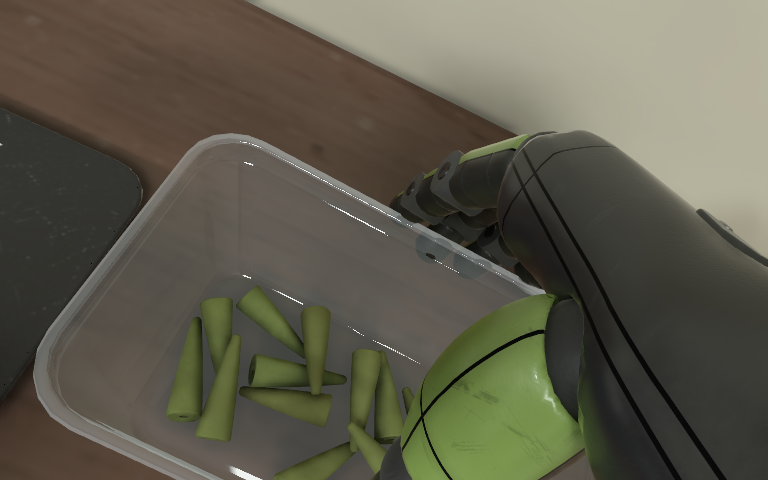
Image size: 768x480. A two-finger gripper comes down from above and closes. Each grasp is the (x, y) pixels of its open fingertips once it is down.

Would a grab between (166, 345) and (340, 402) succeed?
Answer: Yes

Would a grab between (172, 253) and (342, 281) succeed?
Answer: No

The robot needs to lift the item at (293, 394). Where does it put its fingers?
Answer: [[161, 335], [347, 412]]

